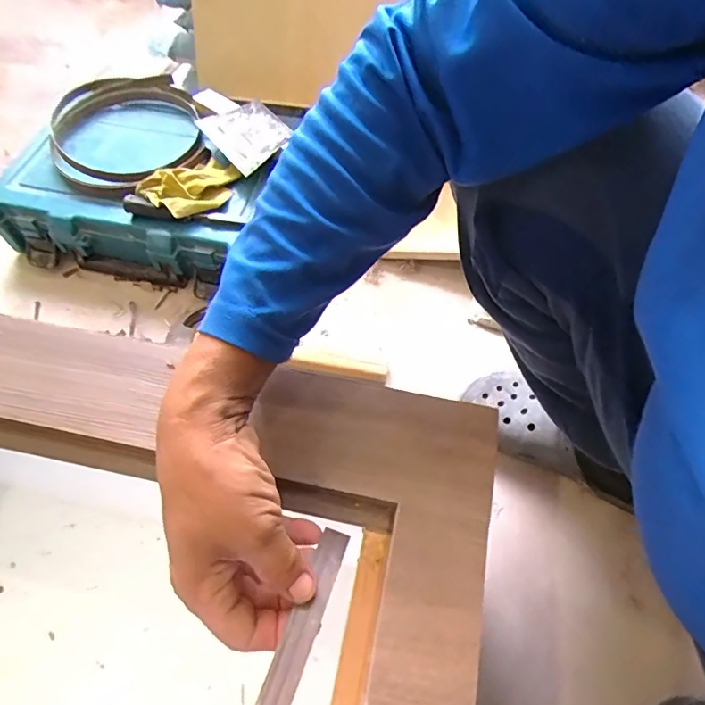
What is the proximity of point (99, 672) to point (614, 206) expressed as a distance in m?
0.612

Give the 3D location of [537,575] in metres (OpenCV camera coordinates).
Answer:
(0.208, 0.250, 0.564)

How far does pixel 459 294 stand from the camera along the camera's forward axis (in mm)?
756

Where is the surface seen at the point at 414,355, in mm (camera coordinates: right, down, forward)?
(95, 5, 768)

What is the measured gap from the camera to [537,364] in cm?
43.0

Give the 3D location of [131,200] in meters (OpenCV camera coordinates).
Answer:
(-0.300, -0.206, 0.680)

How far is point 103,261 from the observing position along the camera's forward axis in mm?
744

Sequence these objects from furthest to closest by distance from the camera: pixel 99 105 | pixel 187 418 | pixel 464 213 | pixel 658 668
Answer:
pixel 99 105 > pixel 658 668 > pixel 464 213 > pixel 187 418

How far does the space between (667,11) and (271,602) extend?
36.4cm

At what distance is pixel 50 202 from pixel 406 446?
2.108 ft

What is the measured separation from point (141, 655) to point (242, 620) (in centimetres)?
31.3

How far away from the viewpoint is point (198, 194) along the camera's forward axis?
690 mm

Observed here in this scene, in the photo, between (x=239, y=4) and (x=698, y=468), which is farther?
(x=239, y=4)

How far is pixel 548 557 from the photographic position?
1.882ft

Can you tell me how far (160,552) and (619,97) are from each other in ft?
1.899

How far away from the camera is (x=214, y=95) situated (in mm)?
776

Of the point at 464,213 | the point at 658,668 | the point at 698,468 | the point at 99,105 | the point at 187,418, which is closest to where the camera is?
the point at 698,468

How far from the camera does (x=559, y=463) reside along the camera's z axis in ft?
1.861

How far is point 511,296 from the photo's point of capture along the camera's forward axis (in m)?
0.360

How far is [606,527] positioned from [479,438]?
32.7 centimetres

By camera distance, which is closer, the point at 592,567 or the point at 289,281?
the point at 289,281

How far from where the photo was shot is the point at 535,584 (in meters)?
0.558

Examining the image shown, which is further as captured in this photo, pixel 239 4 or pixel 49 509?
pixel 239 4
